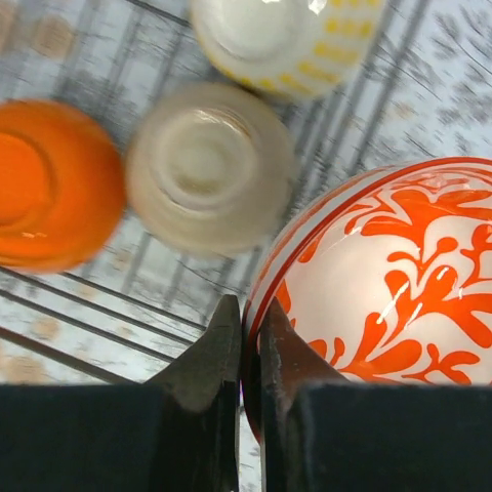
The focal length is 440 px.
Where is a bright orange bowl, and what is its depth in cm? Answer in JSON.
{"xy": [31, 171], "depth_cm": 24.8}
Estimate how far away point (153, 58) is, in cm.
32.2
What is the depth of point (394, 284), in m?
0.167
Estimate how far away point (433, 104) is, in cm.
33.4
